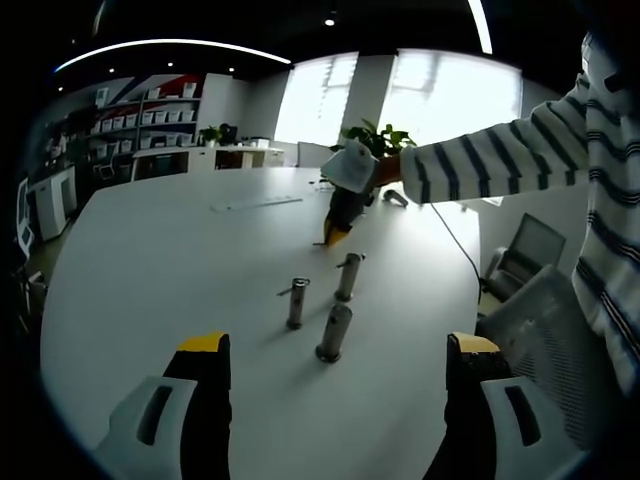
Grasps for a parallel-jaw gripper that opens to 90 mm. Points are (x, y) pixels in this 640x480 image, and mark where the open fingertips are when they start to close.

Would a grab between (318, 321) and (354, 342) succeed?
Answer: Yes

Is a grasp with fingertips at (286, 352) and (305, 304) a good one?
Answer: No

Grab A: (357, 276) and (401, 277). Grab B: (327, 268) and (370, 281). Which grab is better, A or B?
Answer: B

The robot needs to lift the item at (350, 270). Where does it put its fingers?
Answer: [[335, 269], [361, 283]]

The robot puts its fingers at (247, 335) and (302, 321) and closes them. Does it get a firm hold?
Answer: No

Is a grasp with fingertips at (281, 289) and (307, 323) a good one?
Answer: Yes

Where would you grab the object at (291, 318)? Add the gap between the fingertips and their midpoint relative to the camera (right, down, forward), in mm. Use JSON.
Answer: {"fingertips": [[275, 308], [320, 298]], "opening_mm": 52, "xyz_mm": [-36, 61, 214]}

